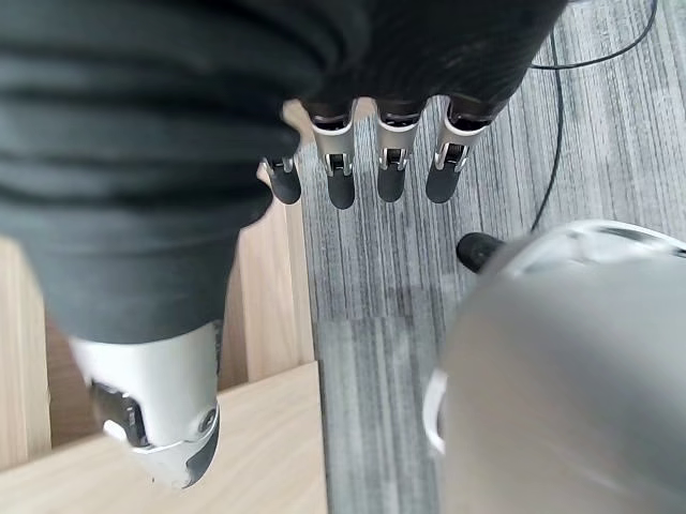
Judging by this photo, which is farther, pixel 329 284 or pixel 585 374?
pixel 329 284

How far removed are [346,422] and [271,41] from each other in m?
0.698

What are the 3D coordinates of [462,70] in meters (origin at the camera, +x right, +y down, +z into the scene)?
(0.027, -0.042, 0.069)

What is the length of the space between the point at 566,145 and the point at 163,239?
0.693m

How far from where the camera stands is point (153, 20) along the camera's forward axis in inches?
1.24

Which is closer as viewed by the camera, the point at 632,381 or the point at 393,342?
the point at 632,381

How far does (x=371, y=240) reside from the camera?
66.2 centimetres

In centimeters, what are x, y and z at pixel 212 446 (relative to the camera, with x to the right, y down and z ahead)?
(-3.0, 4.5, 9.0)

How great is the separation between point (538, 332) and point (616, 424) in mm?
55

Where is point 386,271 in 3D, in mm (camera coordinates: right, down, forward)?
(113, -5, 649)

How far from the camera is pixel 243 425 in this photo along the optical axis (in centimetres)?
43.6

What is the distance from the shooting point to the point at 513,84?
94mm

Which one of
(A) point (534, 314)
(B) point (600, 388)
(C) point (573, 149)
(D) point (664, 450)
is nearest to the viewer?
(D) point (664, 450)

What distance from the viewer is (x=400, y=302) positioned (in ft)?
2.088

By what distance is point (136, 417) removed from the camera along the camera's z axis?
6.4 centimetres

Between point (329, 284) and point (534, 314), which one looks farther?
point (329, 284)

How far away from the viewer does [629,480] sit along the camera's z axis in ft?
0.391

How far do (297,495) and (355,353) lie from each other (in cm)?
25.1

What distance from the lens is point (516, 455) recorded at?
0.488 ft

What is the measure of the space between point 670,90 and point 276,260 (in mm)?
703

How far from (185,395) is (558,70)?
75.0 centimetres

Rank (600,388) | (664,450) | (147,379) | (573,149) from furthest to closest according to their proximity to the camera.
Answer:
(573,149) → (600,388) → (664,450) → (147,379)

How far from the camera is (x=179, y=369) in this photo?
6.3cm
